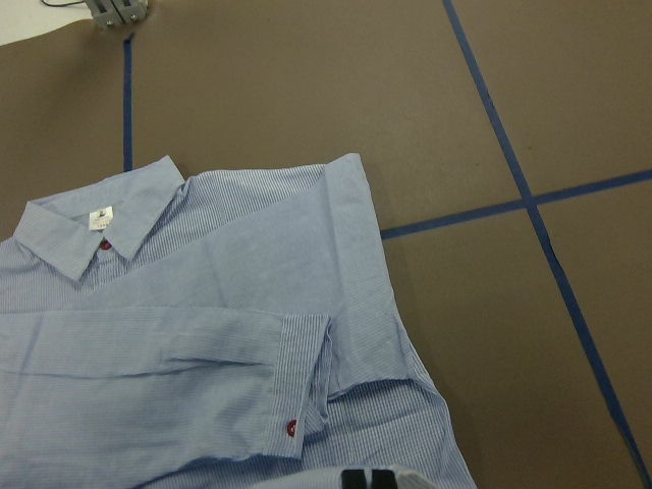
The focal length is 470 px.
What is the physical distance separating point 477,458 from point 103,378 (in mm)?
326

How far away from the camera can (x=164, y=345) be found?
43.1cm

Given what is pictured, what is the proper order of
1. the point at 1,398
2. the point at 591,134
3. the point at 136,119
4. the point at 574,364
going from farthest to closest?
the point at 136,119, the point at 591,134, the point at 1,398, the point at 574,364

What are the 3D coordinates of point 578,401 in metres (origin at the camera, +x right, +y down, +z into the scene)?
(0.197, 0.125, 0.370)

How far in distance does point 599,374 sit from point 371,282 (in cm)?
19.7

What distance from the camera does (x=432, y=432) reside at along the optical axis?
1.221 feet

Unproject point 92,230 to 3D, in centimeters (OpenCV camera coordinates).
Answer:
(-24.5, -1.3, 49.1)

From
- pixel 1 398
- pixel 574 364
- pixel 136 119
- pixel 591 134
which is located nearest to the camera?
pixel 574 364

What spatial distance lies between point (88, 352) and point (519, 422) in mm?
379

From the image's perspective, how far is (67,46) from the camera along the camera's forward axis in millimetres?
618

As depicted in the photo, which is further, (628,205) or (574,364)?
(628,205)

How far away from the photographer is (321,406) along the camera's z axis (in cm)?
39.2

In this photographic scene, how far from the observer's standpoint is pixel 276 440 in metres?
0.384

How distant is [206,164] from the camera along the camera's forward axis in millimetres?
513

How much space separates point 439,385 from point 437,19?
415 millimetres

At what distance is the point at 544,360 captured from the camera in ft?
1.264

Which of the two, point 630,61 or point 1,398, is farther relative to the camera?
point 630,61

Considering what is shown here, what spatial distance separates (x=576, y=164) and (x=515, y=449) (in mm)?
269

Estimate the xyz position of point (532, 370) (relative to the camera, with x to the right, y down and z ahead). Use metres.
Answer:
(0.167, 0.104, 0.384)

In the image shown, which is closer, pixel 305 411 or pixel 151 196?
pixel 305 411

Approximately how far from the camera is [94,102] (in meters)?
0.571

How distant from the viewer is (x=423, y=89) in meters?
0.514

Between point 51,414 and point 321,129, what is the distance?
1.230 feet
